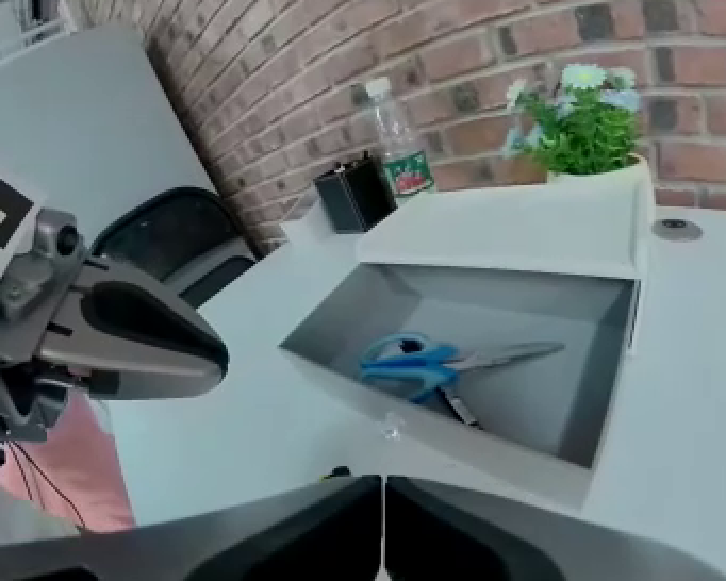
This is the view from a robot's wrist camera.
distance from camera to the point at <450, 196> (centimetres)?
The camera is 34.7 centimetres from the point at <450, 196>.

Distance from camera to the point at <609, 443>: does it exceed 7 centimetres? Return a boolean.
true

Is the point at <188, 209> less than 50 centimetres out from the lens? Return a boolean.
false

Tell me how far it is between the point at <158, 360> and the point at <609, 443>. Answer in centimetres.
The distance is about 25.5 centimetres.

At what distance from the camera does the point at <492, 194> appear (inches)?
The point at <492, 194> sits about 12.3 inches away.

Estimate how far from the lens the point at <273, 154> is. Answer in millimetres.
763 millimetres, roughly.

